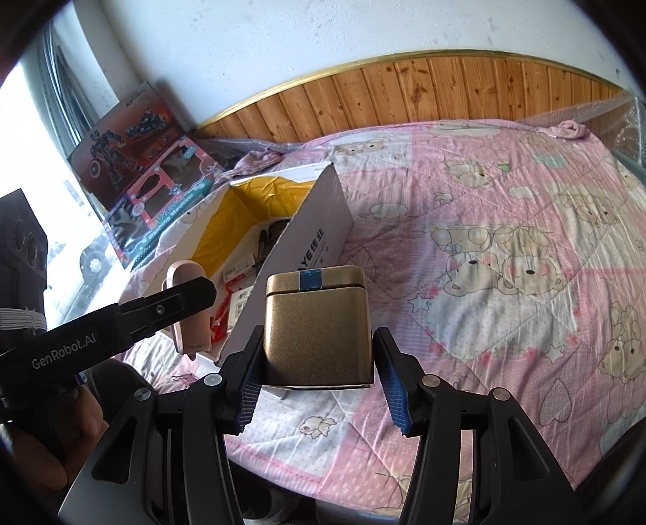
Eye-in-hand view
**Question:** how wide the gold tin is in m?
**Answer:** approximately 0.046 meters

**Question:** Please tell me the depth of the gold tin as seen from the camera. [m]
**Answer:** approximately 0.102 meters

